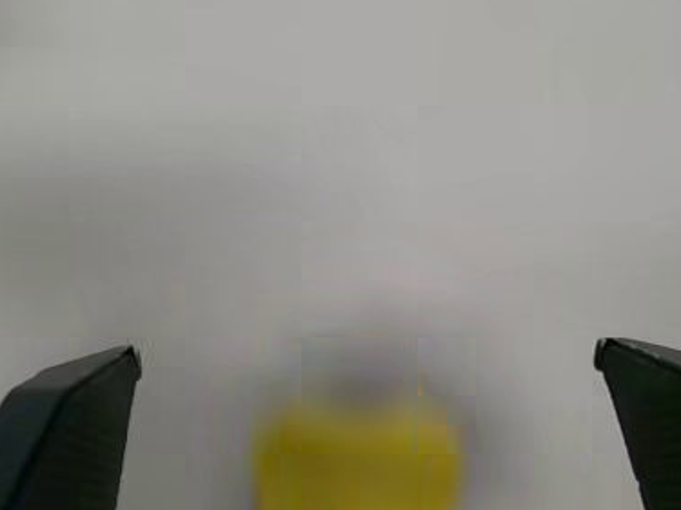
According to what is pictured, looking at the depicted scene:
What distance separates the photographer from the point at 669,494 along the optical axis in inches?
3.38

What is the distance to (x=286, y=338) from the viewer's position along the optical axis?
0.152 metres

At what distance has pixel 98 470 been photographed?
81mm

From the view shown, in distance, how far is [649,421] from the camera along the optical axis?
9.2 cm
